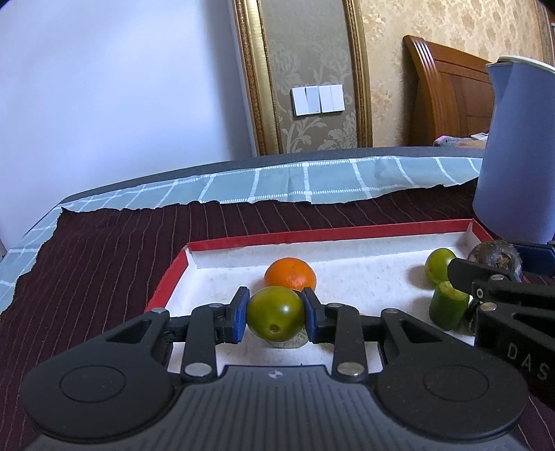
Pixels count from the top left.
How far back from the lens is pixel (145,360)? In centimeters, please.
5.9 cm
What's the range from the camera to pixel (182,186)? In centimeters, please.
49.9 cm
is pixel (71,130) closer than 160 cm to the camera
Yes
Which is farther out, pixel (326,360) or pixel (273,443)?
Pixel (326,360)
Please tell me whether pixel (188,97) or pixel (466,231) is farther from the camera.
Pixel (188,97)
